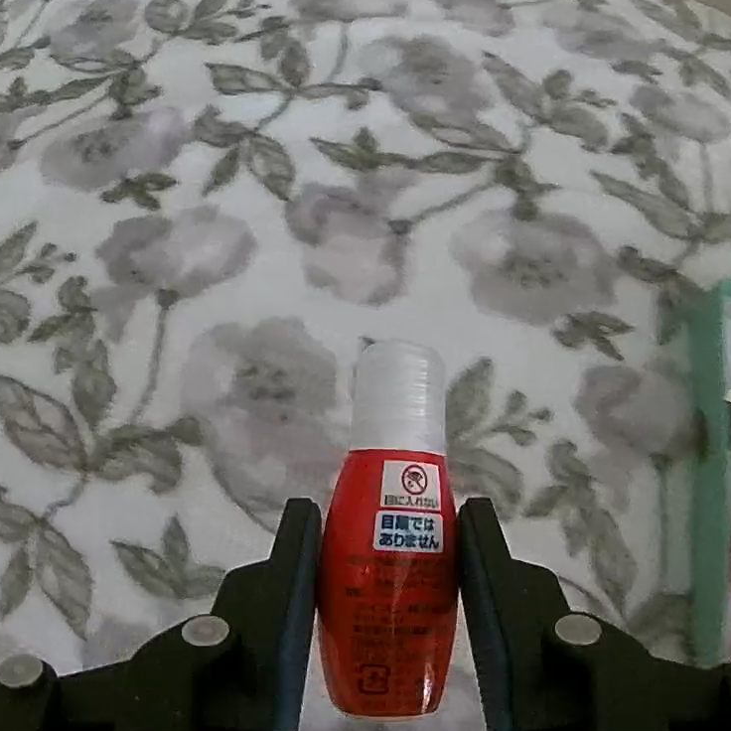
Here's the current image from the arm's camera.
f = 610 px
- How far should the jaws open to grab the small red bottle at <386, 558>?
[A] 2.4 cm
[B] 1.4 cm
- A
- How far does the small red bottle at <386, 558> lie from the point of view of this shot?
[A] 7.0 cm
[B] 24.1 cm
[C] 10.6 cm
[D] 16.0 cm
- C
